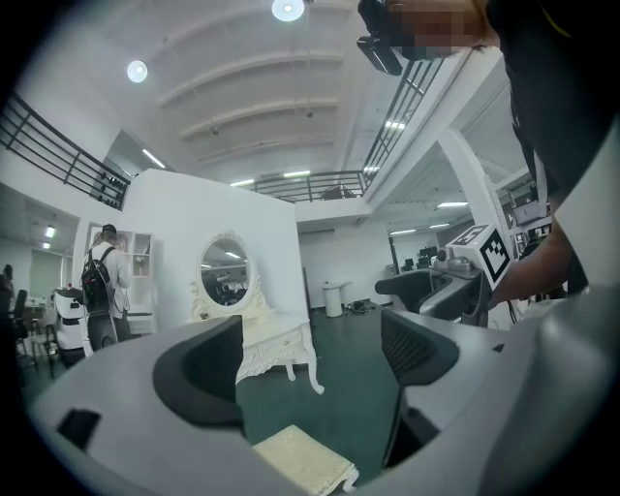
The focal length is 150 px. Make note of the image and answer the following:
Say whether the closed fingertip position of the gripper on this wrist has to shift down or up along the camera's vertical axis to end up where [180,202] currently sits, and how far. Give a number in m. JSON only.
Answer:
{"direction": "up", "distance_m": 0.720}

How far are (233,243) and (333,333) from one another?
2.363m

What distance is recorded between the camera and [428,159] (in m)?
1.520

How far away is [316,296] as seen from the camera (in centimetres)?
408.6

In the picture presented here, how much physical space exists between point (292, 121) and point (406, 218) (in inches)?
216.82

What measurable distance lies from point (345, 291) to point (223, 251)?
12.143 feet

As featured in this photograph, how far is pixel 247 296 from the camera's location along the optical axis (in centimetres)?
123.2

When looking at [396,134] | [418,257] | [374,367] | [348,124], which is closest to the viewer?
[374,367]

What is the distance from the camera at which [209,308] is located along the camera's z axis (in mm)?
935

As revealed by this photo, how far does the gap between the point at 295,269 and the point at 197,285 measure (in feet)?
3.352

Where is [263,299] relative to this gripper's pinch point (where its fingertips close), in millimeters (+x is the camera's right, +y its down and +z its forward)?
(-476, 472, 1216)

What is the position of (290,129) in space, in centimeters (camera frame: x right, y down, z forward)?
(-79.3, -409.8, 434.7)

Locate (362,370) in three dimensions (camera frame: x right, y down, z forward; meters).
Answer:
(0.556, 1.392, 1.289)

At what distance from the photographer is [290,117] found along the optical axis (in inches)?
153.77

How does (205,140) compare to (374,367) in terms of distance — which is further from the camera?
(205,140)

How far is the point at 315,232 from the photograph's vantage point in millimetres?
4446

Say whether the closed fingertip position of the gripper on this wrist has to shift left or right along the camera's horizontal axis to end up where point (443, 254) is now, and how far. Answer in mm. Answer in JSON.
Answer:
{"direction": "right", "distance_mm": 200}

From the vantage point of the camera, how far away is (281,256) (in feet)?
5.566

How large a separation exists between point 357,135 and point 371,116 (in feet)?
2.459

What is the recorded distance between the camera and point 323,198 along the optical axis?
12.385ft

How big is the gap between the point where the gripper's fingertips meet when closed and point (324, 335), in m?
2.866

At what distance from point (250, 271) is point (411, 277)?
4.481 ft

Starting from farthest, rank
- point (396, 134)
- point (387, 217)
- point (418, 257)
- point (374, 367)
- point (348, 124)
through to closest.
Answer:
point (418, 257)
point (387, 217)
point (348, 124)
point (396, 134)
point (374, 367)

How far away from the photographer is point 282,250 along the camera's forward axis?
1.712 meters

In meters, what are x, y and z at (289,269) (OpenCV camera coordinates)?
(-0.272, 0.283, 1.673)

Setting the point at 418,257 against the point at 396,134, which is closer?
the point at 396,134

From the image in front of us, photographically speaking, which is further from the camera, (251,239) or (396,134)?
(396,134)
